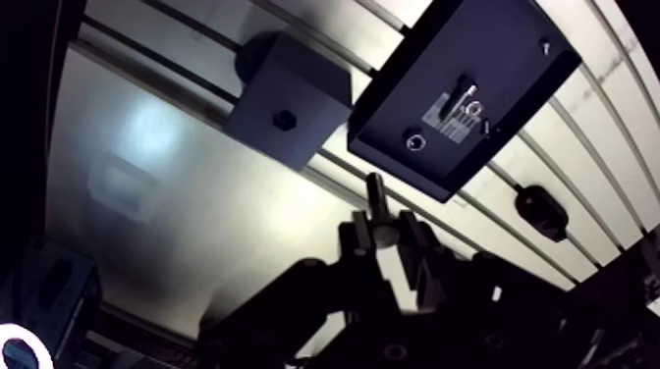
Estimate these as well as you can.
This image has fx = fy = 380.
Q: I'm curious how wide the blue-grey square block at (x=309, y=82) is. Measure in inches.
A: 2.9 in
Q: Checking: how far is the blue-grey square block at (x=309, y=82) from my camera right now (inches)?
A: 10.5 in
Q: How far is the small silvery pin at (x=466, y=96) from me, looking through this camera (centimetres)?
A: 31.3 cm
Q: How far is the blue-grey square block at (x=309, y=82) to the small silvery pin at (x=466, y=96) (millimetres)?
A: 147 mm
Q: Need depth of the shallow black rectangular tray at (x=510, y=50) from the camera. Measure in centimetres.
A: 28.9 cm
